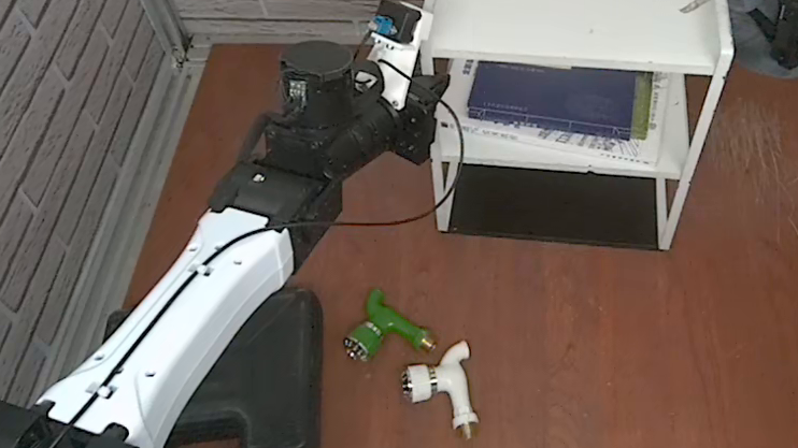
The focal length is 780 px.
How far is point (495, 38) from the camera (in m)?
0.755
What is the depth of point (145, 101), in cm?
118.8
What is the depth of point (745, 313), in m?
0.951
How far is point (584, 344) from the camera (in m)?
0.925
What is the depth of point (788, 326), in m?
0.936
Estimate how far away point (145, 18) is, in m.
1.178
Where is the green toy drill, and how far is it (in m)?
(382, 319), 0.923 m
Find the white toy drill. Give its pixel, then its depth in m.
(421, 383), 0.859 m
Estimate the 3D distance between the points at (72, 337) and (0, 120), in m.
0.301
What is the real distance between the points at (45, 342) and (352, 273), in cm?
36.9
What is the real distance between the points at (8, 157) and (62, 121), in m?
0.114
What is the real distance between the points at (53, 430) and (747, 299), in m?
0.765
